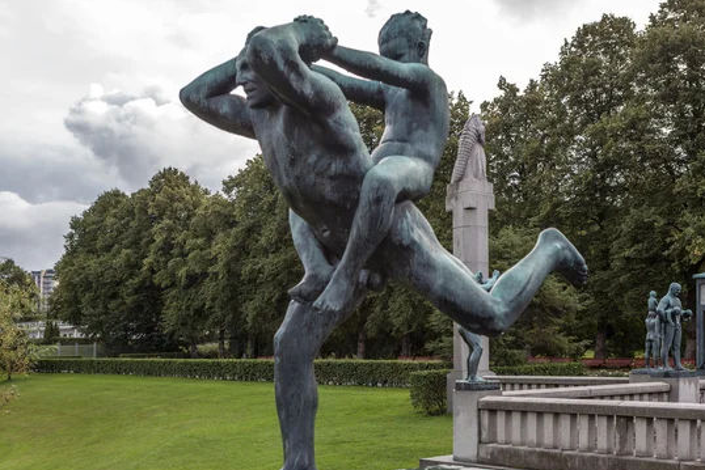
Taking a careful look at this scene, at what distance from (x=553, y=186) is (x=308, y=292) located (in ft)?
106

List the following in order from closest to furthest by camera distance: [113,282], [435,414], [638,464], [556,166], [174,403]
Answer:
[638,464] < [435,414] < [174,403] < [556,166] < [113,282]

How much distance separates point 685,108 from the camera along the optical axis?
30.2 meters

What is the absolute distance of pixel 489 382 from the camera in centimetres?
1049

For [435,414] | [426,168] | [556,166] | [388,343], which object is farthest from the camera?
[388,343]

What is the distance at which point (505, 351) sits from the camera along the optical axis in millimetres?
22286

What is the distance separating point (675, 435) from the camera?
26.7 feet

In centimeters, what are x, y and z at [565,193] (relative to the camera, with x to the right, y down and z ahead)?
(895, -176, 3400)

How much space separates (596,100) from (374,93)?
32958 millimetres

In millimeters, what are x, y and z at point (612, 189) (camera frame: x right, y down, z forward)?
(10733, -1894, 33377)

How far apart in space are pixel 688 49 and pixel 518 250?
11.5 metres

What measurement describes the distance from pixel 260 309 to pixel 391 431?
24.5 m

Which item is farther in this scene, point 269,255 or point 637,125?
point 269,255

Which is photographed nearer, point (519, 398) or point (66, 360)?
point (519, 398)

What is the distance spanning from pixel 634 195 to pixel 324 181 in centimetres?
3131

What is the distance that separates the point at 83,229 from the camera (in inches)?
2468

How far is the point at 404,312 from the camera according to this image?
32.2 m

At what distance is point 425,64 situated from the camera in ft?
12.4

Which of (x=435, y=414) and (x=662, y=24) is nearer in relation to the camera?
(x=435, y=414)

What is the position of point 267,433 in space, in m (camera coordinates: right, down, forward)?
(-1.88, 4.42, 17.99)

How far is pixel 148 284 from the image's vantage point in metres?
54.3

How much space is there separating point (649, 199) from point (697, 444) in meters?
25.2

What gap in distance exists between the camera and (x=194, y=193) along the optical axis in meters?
55.8
